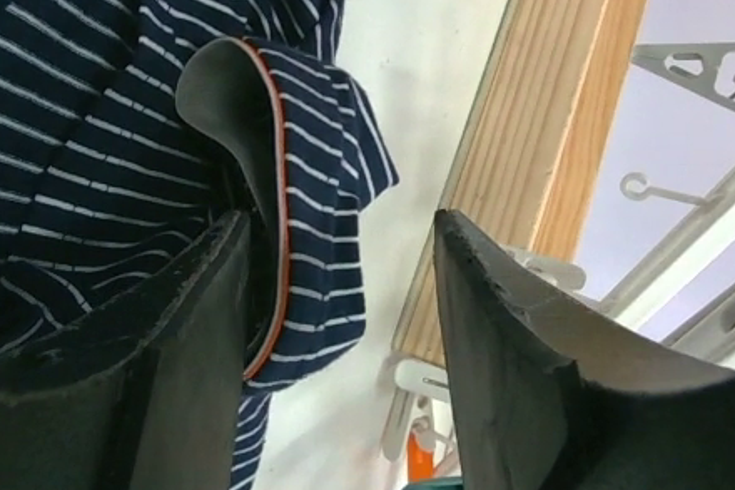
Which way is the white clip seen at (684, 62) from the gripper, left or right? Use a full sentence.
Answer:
To line up with the white clip seen at (684, 62), the gripper must shift right.
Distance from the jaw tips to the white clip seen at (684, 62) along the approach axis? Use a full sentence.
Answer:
The approach depth from the fingertips to the white clip seen at (684, 62) is about 103 mm.
